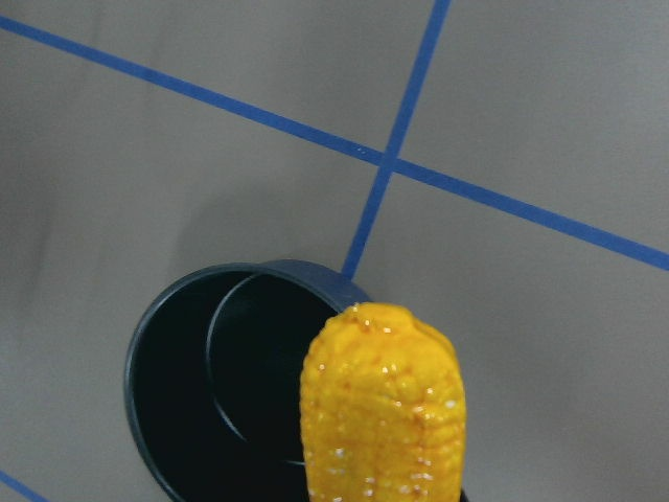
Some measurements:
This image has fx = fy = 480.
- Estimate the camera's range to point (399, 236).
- 34.2 centimetres, roughly.
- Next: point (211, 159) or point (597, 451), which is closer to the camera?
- Point (597, 451) is nearer the lens.
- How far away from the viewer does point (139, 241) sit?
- The camera is 39.8 centimetres from point (139, 241).
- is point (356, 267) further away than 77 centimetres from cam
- No
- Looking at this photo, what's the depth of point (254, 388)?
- Approximately 37.9 centimetres.
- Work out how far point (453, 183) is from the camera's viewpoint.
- Around 33.0 centimetres.
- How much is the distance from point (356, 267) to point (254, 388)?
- About 12.8 centimetres.
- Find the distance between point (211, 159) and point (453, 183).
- Around 18.4 centimetres, point to point.
